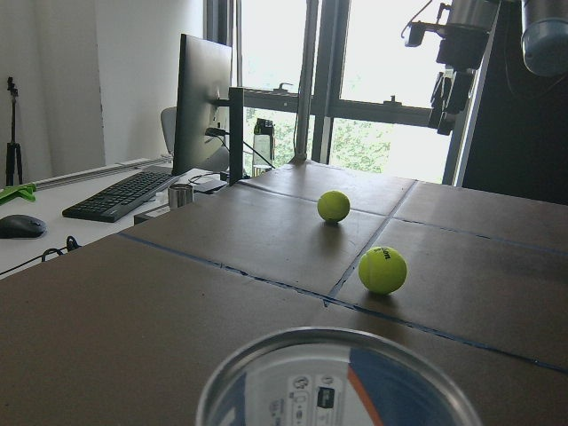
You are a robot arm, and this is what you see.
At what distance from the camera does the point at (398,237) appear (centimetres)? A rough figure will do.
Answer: about 81 centimetres
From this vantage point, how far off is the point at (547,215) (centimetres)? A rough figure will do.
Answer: about 101 centimetres
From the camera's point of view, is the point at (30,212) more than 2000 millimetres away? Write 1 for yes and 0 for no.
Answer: 0
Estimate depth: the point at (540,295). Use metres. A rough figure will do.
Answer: about 0.62 metres
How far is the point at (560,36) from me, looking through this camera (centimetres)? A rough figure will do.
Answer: about 58 centimetres
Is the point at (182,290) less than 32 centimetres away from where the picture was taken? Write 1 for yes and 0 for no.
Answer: 0
